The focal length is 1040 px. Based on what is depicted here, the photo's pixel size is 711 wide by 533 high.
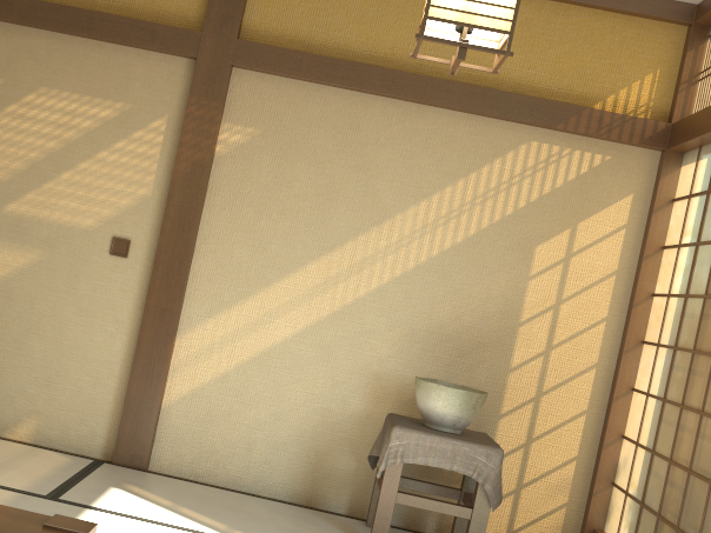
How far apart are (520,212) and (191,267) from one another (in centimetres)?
178

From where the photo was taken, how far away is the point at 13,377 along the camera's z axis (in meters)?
5.57

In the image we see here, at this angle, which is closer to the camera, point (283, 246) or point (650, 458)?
point (650, 458)

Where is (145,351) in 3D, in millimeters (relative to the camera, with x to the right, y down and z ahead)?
(-1122, 453, 5502)

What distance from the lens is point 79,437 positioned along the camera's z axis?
557cm

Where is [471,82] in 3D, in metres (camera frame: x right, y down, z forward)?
(0.61, -0.98, 5.64)

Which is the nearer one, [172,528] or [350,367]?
[172,528]

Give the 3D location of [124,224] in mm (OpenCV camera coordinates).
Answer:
(-1256, -231, 5594)

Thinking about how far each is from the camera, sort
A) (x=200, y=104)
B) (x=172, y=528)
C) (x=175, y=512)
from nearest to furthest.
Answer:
(x=172, y=528)
(x=175, y=512)
(x=200, y=104)

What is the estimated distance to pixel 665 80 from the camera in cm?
565

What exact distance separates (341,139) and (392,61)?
49 centimetres

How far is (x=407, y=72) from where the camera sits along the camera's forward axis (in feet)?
18.2

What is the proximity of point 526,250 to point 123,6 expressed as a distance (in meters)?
2.54

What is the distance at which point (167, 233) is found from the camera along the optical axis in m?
5.52

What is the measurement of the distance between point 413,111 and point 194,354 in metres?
1.76

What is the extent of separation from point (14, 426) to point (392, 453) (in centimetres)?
213

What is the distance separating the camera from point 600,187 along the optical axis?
564 cm

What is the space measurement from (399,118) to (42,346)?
229 centimetres

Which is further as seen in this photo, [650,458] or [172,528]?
[650,458]

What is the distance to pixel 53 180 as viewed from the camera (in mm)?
5591

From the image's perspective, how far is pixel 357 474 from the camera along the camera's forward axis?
5585 millimetres

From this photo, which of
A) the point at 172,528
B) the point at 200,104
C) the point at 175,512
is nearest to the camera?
the point at 172,528

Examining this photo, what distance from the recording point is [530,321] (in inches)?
221
